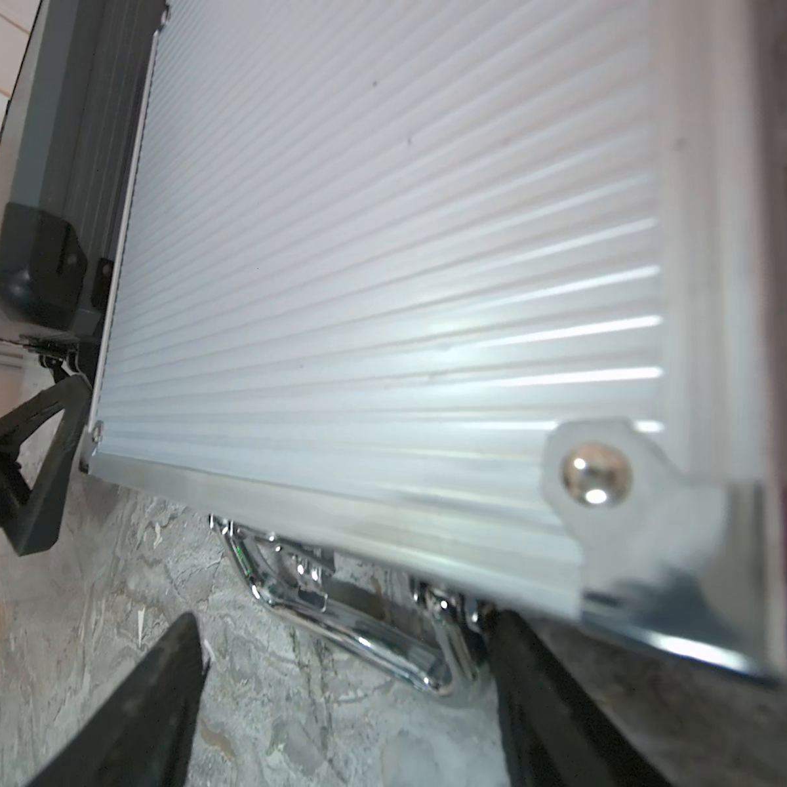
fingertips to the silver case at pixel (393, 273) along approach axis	1.8 centimetres
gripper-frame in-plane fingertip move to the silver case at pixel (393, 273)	right: 0.7 centimetres and up: 7.0 centimetres
